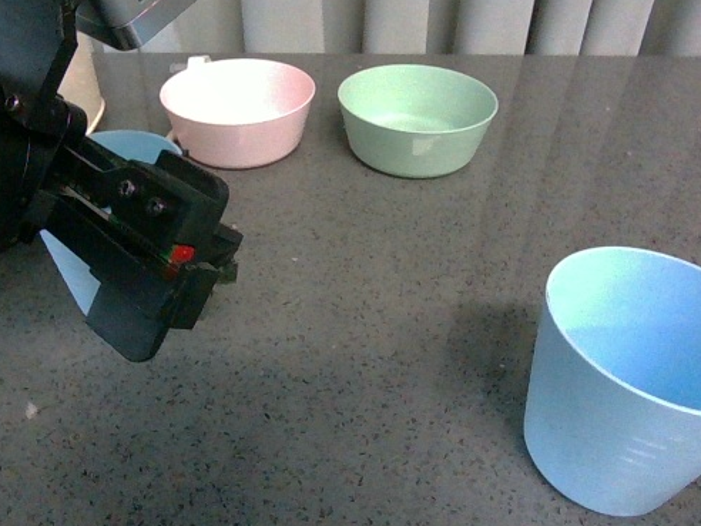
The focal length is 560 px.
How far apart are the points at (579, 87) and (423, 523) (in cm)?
48.3
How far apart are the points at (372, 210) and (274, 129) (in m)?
0.098
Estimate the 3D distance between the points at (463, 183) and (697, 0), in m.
0.414
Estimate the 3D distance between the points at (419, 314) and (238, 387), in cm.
10.6
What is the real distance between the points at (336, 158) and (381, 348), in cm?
18.5
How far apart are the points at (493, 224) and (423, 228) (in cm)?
4.8
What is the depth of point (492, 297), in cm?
31.6
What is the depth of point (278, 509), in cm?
21.9
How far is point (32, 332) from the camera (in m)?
0.291
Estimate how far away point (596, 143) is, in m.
0.459
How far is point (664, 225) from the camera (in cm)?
37.0
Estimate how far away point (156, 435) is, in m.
0.244
